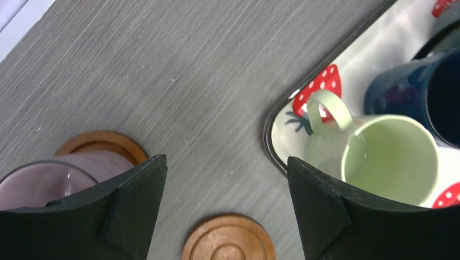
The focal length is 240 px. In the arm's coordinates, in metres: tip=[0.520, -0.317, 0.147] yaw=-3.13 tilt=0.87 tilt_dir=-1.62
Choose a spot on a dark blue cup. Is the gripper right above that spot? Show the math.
Dark blue cup: at (414, 91)
Where the gripper would land: (219, 147)
Gap right in the picture ~ 0.167 m
Gap up in the picture ~ 0.053 m
Picture right, in the arm's axes = (cos(yaw), sin(yaw)) = (cos(-3.13), sin(-3.13)) = (-1.000, -0.012)
Picture up, in the arm's axes = (-sin(yaw), cos(yaw)) = (0.012, -1.000)
Move = gap right * picture right + gap up * picture up = 0.167 * (-1.000, -0.012) + 0.053 * (0.012, -1.000) = (-0.166, -0.055) m
Target = tip + move = (0.520, -0.317) + (-0.166, -0.055) = (0.354, -0.372) m
Distance to move = sqrt((-0.166)**2 + (-0.055)**2) = 0.175 m
Lined up (within 0.02 m)? 0.175 >= 0.02, so no
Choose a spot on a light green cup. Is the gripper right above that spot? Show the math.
Light green cup: at (374, 151)
Where the gripper would land: (219, 147)
Gap right in the picture ~ 0.167 m
Gap up in the picture ~ -0.004 m
Picture right, in the arm's axes = (cos(yaw), sin(yaw)) = (cos(-3.13), sin(-3.13)) = (-1.000, -0.012)
Picture up, in the arm's axes = (-sin(yaw), cos(yaw)) = (0.012, -1.000)
Move = gap right * picture right + gap up * picture up = 0.167 * (-1.000, -0.012) + (-0.004) * (0.012, -1.000) = (-0.167, 0.002) m
Target = tip + move = (0.520, -0.317) + (-0.167, 0.002) = (0.353, -0.315) m
Distance to move = sqrt((-0.167)**2 + 0.002**2) = 0.167 m
Lined up (within 0.02 m)? 0.167 >= 0.02, so no
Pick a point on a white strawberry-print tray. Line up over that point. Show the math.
White strawberry-print tray: at (384, 48)
Where the gripper would land: (219, 147)
Gap right in the picture ~ 0.194 m
Gap up in the picture ~ 0.117 m
Picture right, in the arm's axes = (cos(yaw), sin(yaw)) = (cos(-3.13), sin(-3.13)) = (-1.000, -0.012)
Picture up, in the arm's axes = (-sin(yaw), cos(yaw)) = (0.012, -1.000)
Move = gap right * picture right + gap up * picture up = 0.194 * (-1.000, -0.012) + 0.117 * (0.012, -1.000) = (-0.193, -0.119) m
Target = tip + move = (0.520, -0.317) + (-0.193, -0.119) = (0.327, -0.436) m
Distance to move = sqrt((-0.193)**2 + (-0.119)**2) = 0.227 m
Lined up already (within 0.02 m)? 0.227 >= 0.02, so no
